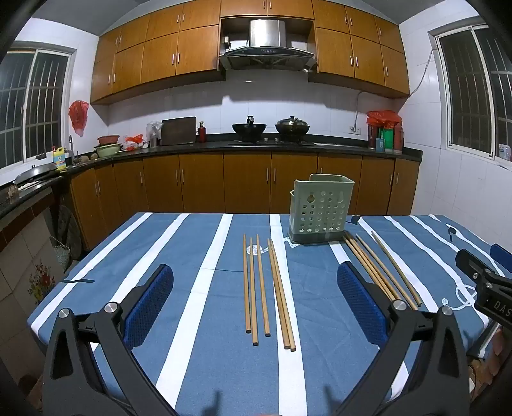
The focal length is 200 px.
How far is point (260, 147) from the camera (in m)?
1.50
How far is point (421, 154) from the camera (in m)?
1.43
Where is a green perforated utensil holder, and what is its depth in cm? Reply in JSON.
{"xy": [320, 208], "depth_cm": 40.6}
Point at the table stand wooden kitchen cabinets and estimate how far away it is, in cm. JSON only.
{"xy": [220, 185], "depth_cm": 162.3}
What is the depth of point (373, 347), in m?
0.17
